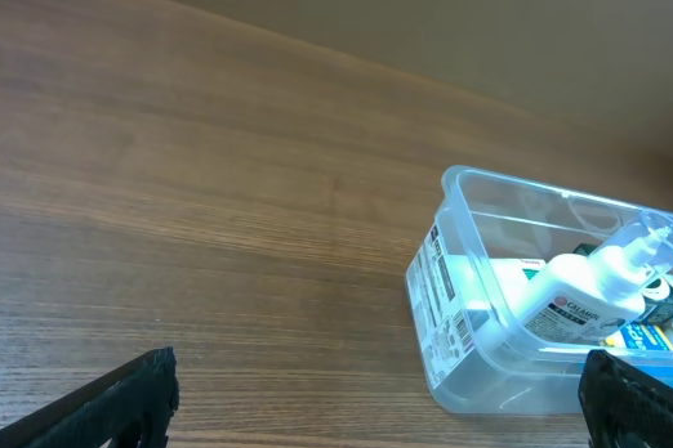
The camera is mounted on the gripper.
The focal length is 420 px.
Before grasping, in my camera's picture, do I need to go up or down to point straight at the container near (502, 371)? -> Down.
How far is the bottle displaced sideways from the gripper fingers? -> Right: 0.108 metres.
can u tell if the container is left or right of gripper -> Right.
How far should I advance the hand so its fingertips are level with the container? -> 0.087 metres.
